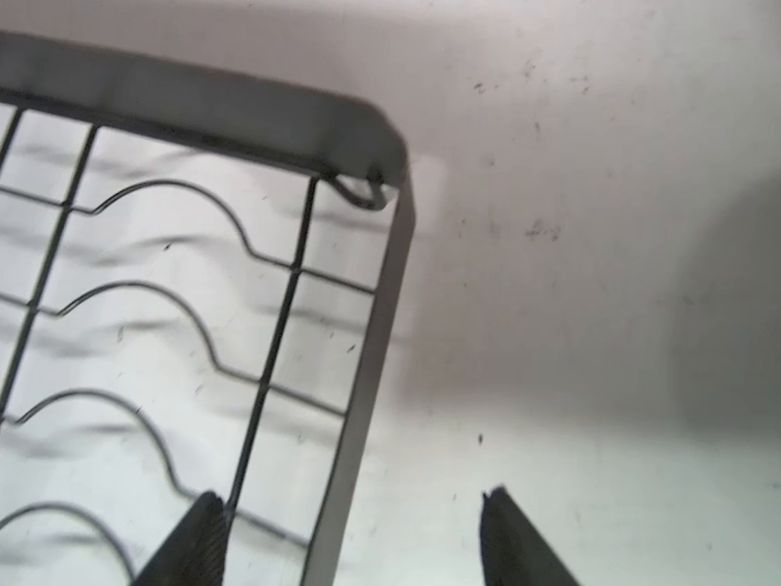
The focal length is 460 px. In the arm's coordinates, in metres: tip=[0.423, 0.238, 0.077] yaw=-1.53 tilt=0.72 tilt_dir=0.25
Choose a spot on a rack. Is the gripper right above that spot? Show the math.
Rack: at (50, 262)
Going straight down, the gripper lands at: (384, 454)
Gap right in the picture ~ -0.129 m
Gap up in the picture ~ 0.065 m
Picture right, in the arm's axes = (cos(yaw), sin(yaw)) = (cos(-1.53), sin(-1.53)) = (0.041, -0.999)
Picture up, in the arm's axes = (-sin(yaw), cos(yaw)) = (0.999, 0.041)
Move = gap right * picture right + gap up * picture up = -0.129 * (0.041, -0.999) + 0.065 * (0.999, 0.041) = (0.060, 0.132) m
New position = tip + move = (0.423, 0.238) + (0.060, 0.132) = (0.483, 0.370) m
Length of the move = sqrt(0.060**2 + 0.132**2) = 0.145 m
Lined up (within 0.02 m)? 0.145 >= 0.02, so no
